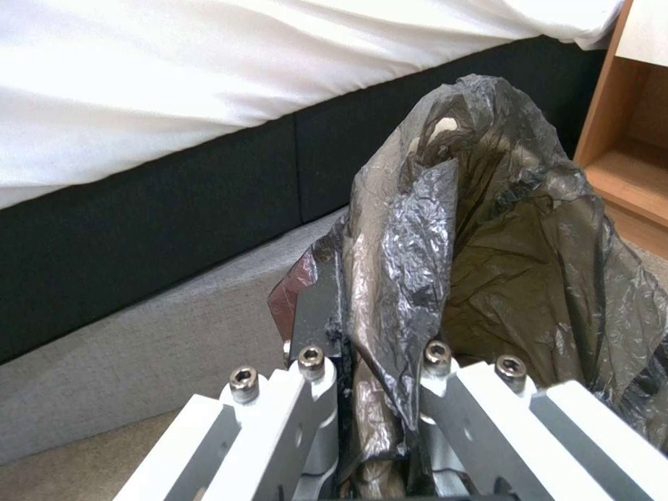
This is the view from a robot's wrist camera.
[request] Need the closer of the point at (458, 110) and the trash bin seen at (445, 226) to the camera.
[reply] The trash bin seen at (445, 226)
[request] what depth is the point at (470, 147) at
[reply] 6.0 inches
[request] In this picture, how far from the camera is the point at (411, 190)?
[reply] 5.3 inches
[request] how far is the trash bin seen at (445, 226) from the point at (535, 155) in real life
[reply] 3.1 inches
